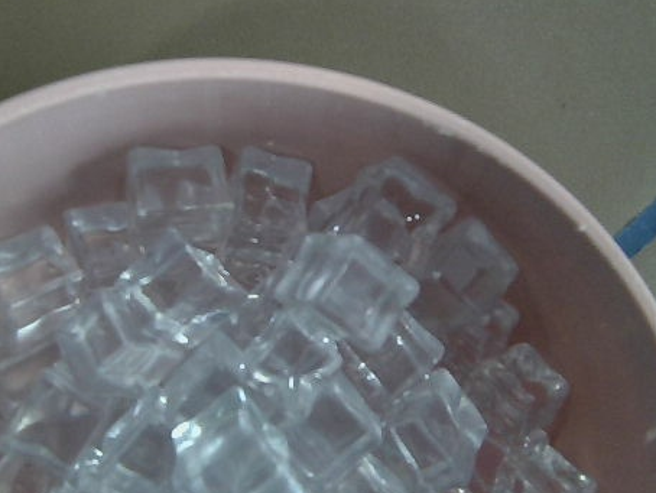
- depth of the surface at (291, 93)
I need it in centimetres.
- It's roughly 12.6 centimetres from the lens.
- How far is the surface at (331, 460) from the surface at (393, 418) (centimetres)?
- That's roughly 1.9 centimetres.
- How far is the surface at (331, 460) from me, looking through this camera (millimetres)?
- Approximately 171 millimetres.
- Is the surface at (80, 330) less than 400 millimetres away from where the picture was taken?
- yep
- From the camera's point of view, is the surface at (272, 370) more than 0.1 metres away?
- yep
